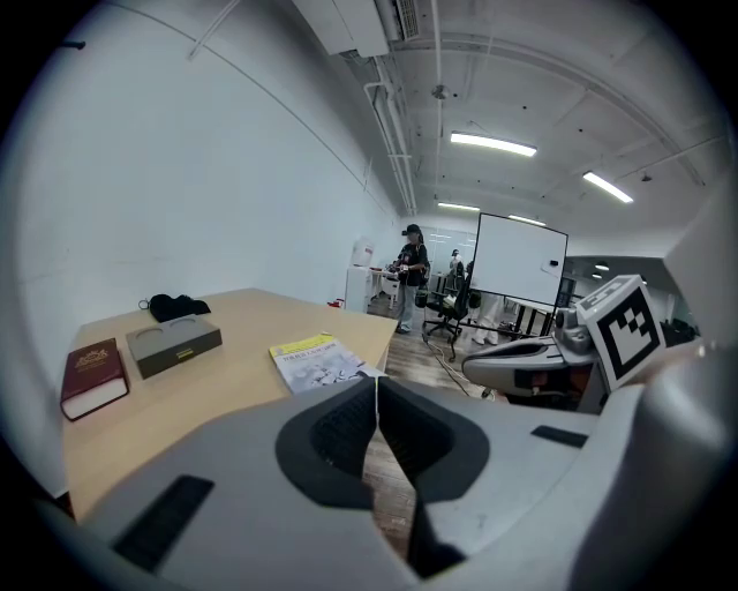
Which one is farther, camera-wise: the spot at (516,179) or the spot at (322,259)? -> the spot at (516,179)
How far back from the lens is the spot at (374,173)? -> approximately 2.74 m
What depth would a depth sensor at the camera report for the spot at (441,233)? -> approximately 4.81 m
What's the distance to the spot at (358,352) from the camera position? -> approximately 0.49 m
